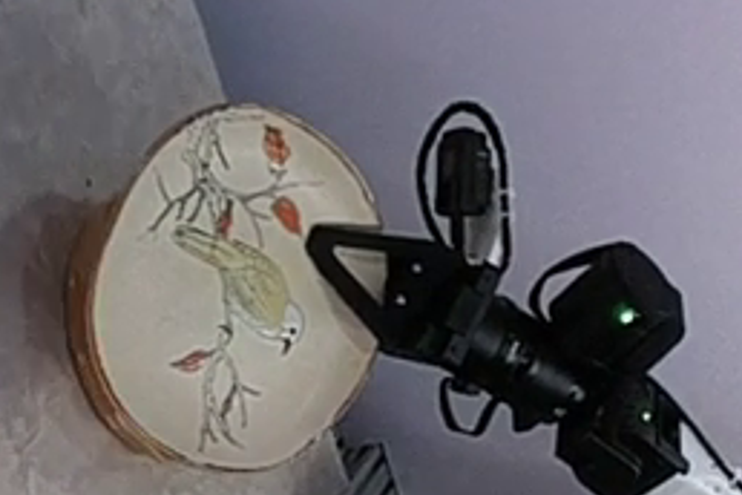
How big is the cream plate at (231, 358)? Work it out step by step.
True size ≈ 19.7 cm
Opposite edges: (224, 467), (232, 108)
Size in pixels = √((232 - 224)² + (467 - 108)²) = 359 px
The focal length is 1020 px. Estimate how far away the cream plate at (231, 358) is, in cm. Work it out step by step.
Distance = focal length × true size / size in pixels = 1020 × 19.7 / 359 = 56.0 cm
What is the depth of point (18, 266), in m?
0.59
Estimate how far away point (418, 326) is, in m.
0.57
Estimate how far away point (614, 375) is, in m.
0.56
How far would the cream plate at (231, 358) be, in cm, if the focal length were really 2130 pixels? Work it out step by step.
Distance = focal length × true size / size in pixels = 2130 × 19.7 / 359 = 116.9 cm
